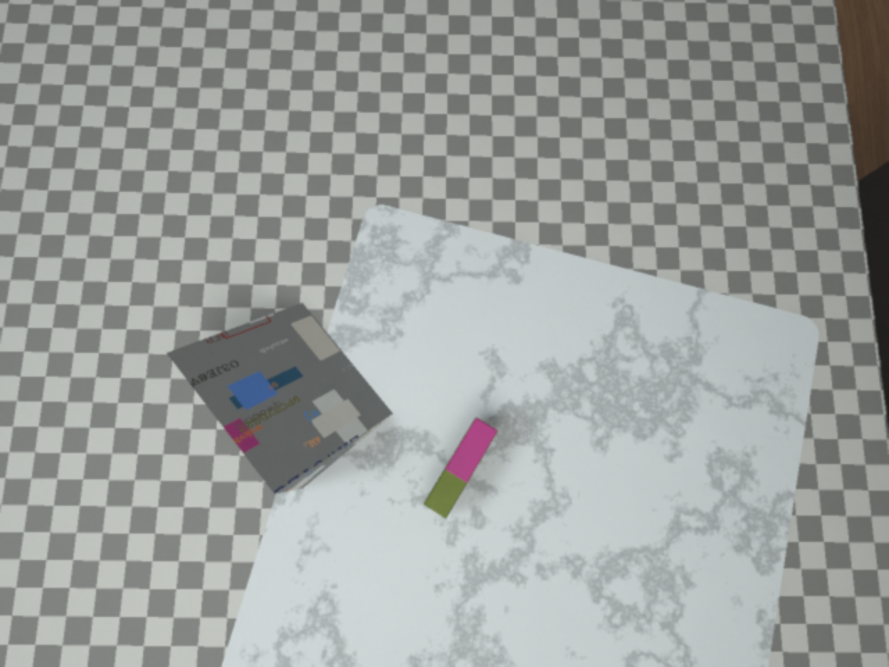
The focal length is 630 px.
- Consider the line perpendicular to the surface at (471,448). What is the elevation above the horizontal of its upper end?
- About 90 degrees
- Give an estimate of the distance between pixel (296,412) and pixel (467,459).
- About 9.9 centimetres
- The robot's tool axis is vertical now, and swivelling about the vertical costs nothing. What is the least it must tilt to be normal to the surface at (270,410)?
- About 45 degrees
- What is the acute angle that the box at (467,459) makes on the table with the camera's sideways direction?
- About 58 degrees
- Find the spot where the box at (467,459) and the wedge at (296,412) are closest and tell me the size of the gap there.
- About 4.4 centimetres
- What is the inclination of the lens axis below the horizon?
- About 78 degrees
